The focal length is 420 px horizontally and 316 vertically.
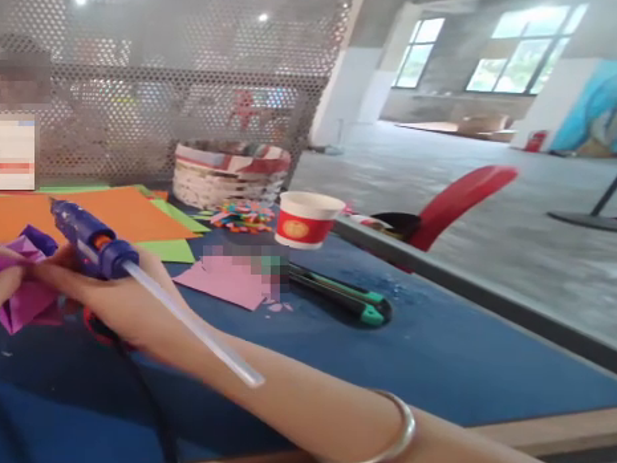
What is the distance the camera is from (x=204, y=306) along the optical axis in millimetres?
401

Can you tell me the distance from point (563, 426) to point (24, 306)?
0.35 metres

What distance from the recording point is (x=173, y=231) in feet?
1.76

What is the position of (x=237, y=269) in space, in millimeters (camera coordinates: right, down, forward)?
(-68, 56, 489)

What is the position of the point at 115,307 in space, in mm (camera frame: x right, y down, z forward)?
(-106, 66, 249)

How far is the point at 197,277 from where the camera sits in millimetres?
449

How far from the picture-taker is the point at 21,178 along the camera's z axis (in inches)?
21.64

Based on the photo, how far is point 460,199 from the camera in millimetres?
1429

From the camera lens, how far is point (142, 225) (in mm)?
533

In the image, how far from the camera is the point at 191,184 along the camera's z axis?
2.193ft

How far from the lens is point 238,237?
0.59 m

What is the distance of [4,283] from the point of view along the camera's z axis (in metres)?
0.23

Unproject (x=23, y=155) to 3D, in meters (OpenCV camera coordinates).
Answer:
(-0.398, -0.146, 0.542)
